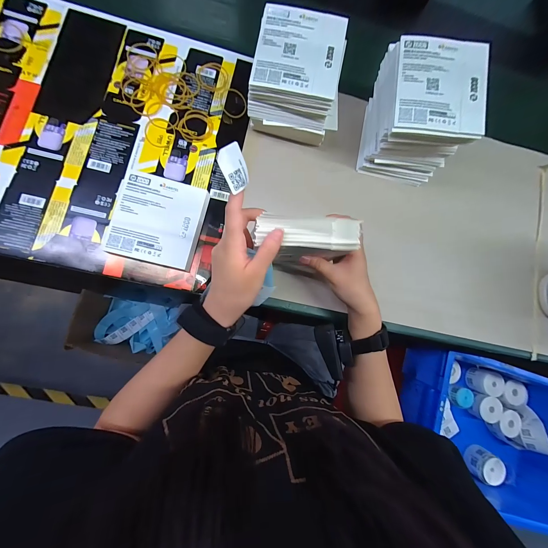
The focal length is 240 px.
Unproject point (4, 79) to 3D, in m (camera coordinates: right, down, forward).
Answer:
(-0.389, -0.282, 0.354)

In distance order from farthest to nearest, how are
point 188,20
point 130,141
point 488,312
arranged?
point 488,312 > point 188,20 > point 130,141

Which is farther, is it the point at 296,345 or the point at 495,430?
the point at 495,430

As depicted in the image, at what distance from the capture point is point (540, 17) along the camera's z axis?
547 mm

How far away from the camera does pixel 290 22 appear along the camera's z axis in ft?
1.066

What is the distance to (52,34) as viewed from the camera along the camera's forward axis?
37.4cm

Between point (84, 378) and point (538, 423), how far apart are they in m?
1.565

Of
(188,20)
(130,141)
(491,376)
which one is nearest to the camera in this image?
(130,141)

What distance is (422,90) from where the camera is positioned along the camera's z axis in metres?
0.306

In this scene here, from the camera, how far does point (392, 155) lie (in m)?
0.370

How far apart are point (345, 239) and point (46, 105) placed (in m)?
0.471

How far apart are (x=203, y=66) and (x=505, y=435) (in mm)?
1043

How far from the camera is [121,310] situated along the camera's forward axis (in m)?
0.841

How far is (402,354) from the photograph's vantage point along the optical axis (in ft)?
2.207

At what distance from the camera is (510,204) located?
1.598ft

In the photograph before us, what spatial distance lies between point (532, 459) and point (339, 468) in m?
0.852

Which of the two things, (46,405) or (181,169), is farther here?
(46,405)

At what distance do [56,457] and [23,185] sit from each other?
13.76 inches

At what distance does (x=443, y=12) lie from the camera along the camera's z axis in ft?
1.919

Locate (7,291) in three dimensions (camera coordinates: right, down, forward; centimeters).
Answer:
(-107.3, 7.2, 98.5)

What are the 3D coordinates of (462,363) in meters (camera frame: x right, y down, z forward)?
(0.503, 0.240, 0.655)

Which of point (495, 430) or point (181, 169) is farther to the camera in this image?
point (495, 430)

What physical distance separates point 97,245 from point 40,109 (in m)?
0.221
